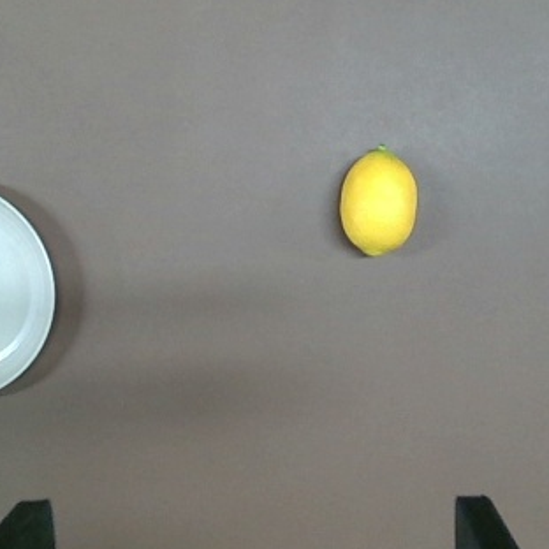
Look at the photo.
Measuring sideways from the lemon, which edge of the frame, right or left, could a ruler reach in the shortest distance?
right

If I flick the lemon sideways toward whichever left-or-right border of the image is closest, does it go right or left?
right

